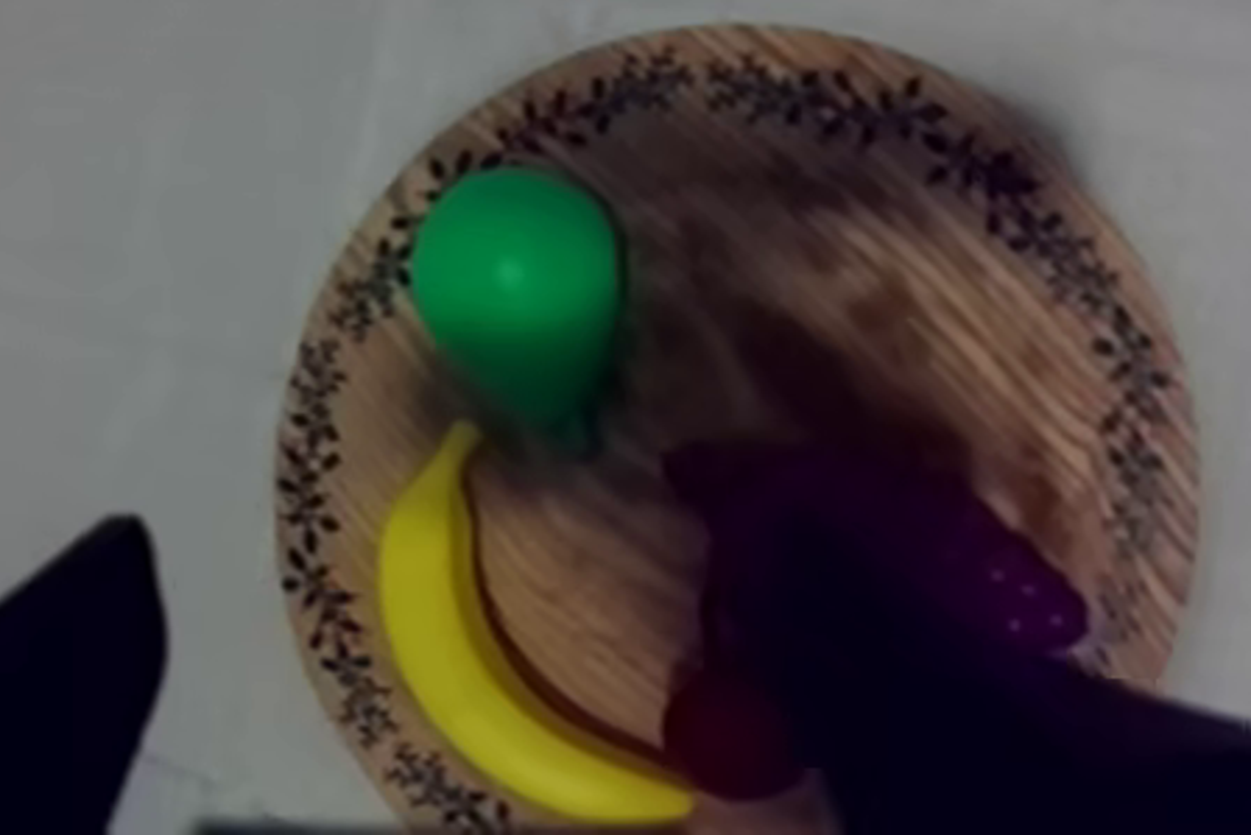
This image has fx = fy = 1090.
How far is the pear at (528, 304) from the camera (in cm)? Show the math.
Actual size ≈ 6.2 cm
Edges: (407, 280), (618, 323)
Size in pixels = √((618 − 407)² + (323 − 280)²) = 215 px
Distance = focal length × actual size ÷ size in pixels = 1090 × 6.2 ÷ 215 = 31.4 cm
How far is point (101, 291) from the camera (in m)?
0.428
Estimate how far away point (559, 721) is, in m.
0.328
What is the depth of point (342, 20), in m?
0.398
